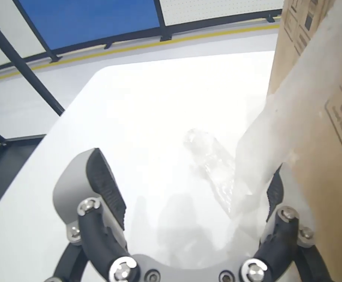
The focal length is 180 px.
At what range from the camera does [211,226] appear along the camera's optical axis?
16.1 cm

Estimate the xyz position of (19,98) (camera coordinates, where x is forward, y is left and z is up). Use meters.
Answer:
(1.936, 1.565, 0.439)

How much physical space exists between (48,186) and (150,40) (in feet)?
7.595

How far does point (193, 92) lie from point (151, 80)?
10.1cm

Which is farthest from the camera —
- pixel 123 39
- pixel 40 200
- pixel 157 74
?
pixel 123 39

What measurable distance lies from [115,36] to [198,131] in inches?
94.01

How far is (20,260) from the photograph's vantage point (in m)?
0.182

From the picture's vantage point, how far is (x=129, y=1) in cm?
191.2

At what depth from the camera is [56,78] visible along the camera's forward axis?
2072 mm

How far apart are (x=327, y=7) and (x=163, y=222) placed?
0.202 metres

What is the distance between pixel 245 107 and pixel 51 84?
2268 millimetres

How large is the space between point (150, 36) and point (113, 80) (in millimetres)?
2070

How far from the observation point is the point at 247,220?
6.10 inches

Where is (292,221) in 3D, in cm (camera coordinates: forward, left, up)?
(6.8, -5.1, -3.4)

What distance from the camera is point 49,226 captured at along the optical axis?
0.665 feet

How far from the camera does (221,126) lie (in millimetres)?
240

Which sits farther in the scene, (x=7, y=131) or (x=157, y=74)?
(x=7, y=131)

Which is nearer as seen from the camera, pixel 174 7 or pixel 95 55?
pixel 174 7

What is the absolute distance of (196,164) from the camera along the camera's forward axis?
21.0 cm

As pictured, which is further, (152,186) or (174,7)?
(174,7)

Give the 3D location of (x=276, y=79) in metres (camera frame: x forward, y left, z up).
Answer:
(0.194, -0.119, 0.070)

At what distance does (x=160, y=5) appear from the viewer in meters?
1.914

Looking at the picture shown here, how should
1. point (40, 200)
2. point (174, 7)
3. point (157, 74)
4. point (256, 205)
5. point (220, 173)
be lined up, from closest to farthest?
point (256, 205)
point (220, 173)
point (40, 200)
point (157, 74)
point (174, 7)
